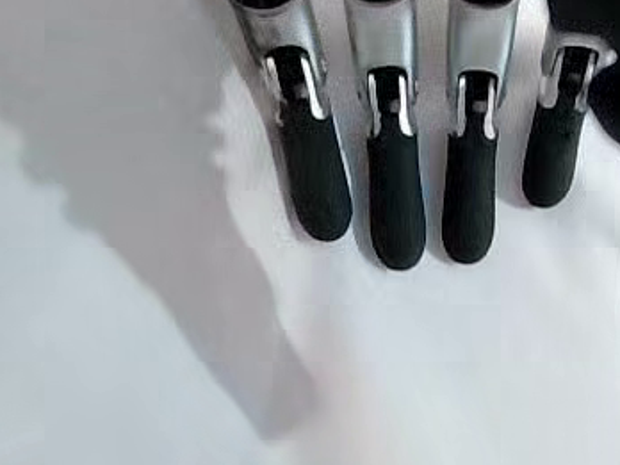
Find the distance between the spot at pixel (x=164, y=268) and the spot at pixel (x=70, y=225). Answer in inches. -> 1.2
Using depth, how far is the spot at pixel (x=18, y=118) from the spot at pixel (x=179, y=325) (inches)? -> 3.0
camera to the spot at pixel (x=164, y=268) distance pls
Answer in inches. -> 6.7
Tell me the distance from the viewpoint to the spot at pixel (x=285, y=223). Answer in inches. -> 6.7
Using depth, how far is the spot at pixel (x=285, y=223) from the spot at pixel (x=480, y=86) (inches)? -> 2.7
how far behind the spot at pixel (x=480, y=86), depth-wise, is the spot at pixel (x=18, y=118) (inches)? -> 1.1
